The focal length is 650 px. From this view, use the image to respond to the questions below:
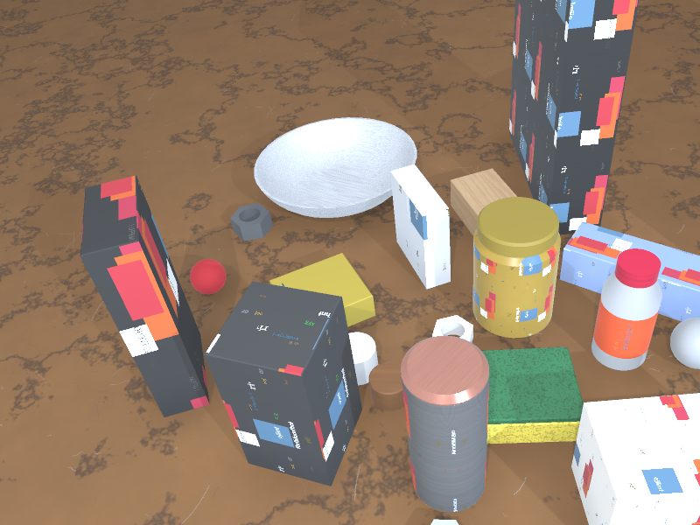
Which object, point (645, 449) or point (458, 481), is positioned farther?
point (458, 481)

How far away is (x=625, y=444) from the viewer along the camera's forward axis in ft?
1.302

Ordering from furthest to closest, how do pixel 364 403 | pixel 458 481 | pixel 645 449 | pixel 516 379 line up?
pixel 364 403 → pixel 516 379 → pixel 458 481 → pixel 645 449

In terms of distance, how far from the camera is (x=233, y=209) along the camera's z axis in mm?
770

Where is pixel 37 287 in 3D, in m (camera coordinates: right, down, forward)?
(-0.339, 0.027, 0.705)

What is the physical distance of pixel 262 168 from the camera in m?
0.760

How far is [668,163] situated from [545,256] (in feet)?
1.062

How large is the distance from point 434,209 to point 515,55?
27.4 centimetres

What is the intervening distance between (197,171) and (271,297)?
0.438 metres

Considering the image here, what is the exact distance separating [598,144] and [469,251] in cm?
15.8

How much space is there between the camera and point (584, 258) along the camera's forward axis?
58.5cm

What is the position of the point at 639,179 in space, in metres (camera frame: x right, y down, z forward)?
(0.320, -0.091, 0.719)

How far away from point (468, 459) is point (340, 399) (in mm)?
106

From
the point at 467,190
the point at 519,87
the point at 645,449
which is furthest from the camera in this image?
the point at 519,87

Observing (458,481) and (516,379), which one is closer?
(458,481)

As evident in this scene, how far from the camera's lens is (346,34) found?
1119mm

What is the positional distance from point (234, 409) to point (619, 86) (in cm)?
41.5

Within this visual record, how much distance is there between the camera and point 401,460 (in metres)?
0.496

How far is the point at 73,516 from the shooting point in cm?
49.4

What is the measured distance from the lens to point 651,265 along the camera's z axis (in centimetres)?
47.8

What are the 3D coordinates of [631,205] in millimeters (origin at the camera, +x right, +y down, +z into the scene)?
(298, -61, 688)

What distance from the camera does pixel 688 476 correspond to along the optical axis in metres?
0.377

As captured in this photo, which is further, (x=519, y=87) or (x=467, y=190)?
(x=519, y=87)
